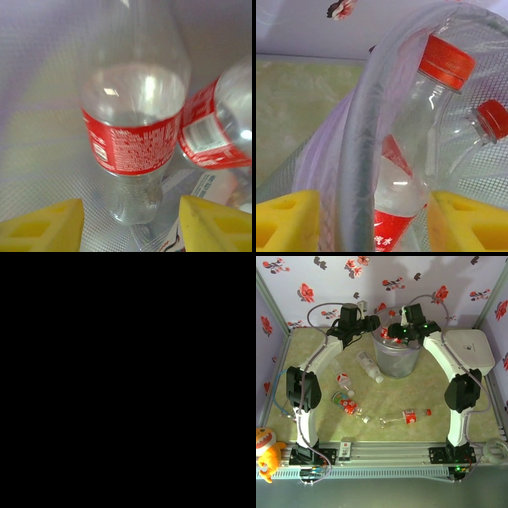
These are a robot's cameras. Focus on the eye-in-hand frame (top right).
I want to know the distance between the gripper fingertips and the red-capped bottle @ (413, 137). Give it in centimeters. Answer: 7.1 cm
